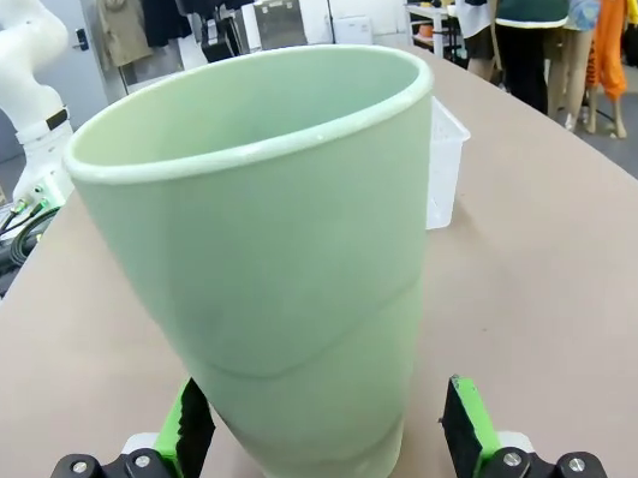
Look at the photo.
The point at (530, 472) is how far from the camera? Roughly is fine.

8 cm from the camera.

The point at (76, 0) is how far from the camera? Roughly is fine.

289 cm from the camera.

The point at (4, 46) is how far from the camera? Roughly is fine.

56 cm from the camera.

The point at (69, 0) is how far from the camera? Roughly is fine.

288 cm from the camera.

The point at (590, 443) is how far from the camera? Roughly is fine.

16 cm from the camera.

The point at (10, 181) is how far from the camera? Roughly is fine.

338 cm from the camera.

